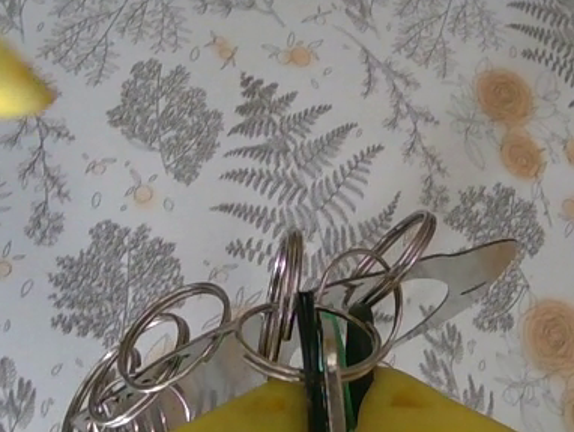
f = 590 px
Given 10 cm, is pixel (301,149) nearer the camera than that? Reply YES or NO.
NO

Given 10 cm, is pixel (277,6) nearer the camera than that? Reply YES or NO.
NO

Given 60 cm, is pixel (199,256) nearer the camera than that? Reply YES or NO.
YES

